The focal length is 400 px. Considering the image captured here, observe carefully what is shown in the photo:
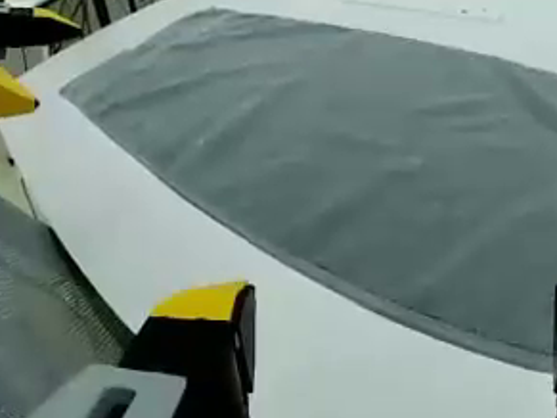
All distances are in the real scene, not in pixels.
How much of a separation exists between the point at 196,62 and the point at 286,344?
0.429 meters

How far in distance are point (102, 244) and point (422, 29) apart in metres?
0.477

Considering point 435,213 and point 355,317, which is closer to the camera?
point 355,317

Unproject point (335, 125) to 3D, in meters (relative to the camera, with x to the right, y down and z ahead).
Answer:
(0.054, -0.079, 0.374)

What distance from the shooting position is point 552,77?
0.352 meters

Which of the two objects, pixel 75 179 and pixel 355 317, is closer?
pixel 355 317

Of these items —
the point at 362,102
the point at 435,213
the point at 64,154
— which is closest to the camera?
the point at 435,213

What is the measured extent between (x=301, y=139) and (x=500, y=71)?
23.9cm

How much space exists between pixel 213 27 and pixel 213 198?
1.354 feet

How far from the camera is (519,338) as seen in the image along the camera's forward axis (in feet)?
0.644

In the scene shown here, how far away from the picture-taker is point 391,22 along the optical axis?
1.719 feet

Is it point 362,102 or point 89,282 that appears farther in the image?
point 362,102

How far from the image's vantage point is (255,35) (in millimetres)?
570

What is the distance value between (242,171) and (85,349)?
0.665ft

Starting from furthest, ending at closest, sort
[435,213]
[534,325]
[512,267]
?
[435,213] > [512,267] > [534,325]

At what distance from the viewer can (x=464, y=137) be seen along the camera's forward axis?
1.059 feet

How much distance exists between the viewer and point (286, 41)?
53.5 centimetres

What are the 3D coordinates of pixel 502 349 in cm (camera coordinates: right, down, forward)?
(11.8, 8.8, 19.6)

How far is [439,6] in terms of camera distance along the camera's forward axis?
0.544m

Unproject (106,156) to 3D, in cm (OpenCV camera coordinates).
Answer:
(-19.1, -4.5, 41.3)

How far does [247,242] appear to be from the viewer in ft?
0.980

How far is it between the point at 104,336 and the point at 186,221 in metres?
0.117

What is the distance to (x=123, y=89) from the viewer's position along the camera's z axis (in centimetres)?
52.4
